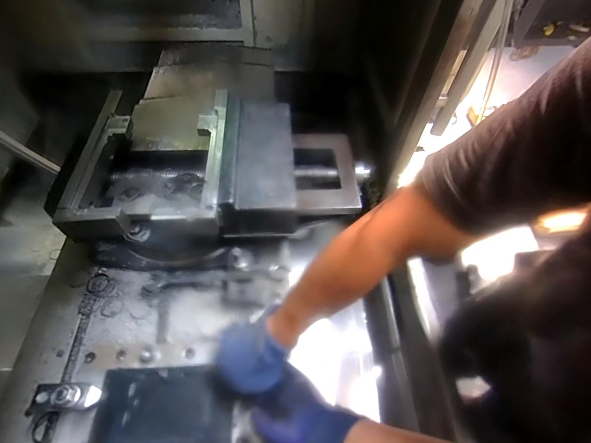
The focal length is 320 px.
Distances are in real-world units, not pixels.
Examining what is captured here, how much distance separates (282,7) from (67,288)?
1.357 metres

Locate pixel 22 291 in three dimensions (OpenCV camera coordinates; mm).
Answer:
(-832, 214, 983)

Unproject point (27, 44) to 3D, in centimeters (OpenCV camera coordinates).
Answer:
(-112.2, -74.2, 134.8)

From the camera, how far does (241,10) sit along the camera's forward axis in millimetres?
1374

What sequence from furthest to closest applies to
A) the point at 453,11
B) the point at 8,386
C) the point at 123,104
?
the point at 123,104
the point at 453,11
the point at 8,386

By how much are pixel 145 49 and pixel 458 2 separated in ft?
4.309

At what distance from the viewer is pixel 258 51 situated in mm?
1435

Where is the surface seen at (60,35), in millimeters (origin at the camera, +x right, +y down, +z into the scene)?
(-998, -793, 1372)

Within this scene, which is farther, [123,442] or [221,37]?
[221,37]

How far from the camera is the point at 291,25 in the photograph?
1465 millimetres

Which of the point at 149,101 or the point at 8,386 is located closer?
the point at 8,386

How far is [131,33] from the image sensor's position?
142.0 centimetres

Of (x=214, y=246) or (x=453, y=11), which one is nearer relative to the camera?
(x=214, y=246)

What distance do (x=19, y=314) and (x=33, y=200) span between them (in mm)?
744

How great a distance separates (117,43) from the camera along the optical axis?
1452mm

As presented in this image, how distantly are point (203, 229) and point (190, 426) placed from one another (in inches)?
11.92

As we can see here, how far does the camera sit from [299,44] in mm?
1537

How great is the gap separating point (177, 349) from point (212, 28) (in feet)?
4.505

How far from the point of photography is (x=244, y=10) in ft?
4.515

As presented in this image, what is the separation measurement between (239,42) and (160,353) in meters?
1.358

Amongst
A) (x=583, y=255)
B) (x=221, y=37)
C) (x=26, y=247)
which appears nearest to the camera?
(x=583, y=255)

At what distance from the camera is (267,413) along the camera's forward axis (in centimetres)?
43.4

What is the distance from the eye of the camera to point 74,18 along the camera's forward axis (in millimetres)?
1343
